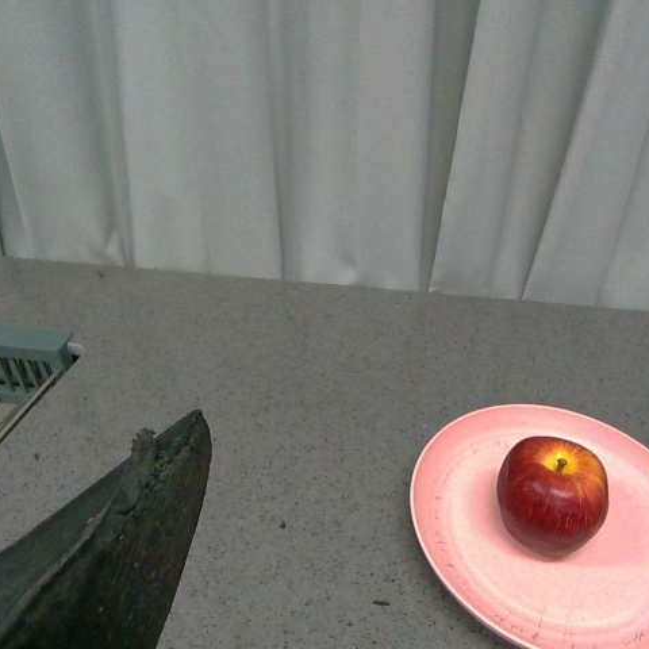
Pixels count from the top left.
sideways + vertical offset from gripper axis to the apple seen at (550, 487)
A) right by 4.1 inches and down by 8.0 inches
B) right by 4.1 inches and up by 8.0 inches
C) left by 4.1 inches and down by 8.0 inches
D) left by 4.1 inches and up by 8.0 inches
A
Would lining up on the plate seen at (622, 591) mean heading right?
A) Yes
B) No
A
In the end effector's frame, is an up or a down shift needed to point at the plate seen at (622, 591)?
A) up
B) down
B
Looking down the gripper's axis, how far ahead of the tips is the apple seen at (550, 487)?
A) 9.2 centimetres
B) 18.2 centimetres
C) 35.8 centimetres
B
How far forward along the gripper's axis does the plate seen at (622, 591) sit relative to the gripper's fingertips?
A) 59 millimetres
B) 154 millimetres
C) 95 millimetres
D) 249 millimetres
B
